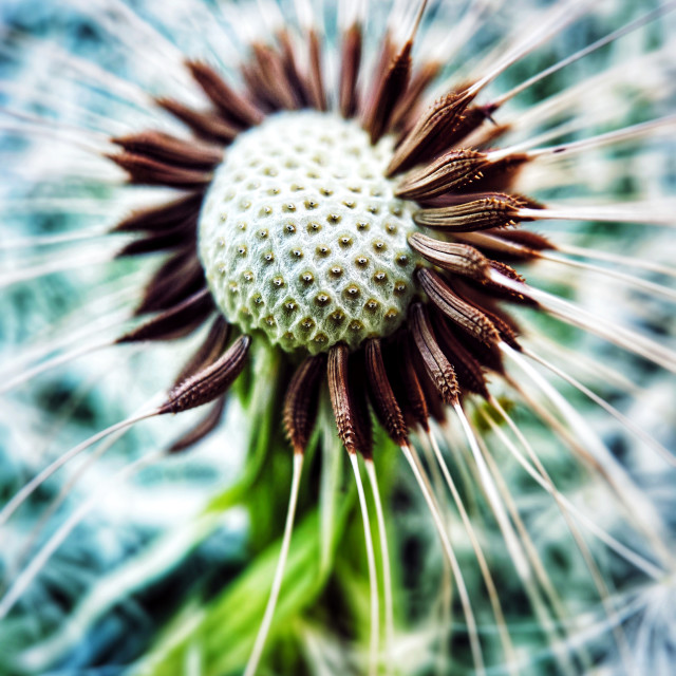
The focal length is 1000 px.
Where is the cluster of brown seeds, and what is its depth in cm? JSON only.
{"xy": [430, 284], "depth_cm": 3.0}
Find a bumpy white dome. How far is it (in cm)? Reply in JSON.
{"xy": [307, 233], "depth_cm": 3.0}
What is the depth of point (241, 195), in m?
0.031
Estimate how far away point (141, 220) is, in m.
0.035
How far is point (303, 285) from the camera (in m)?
0.030
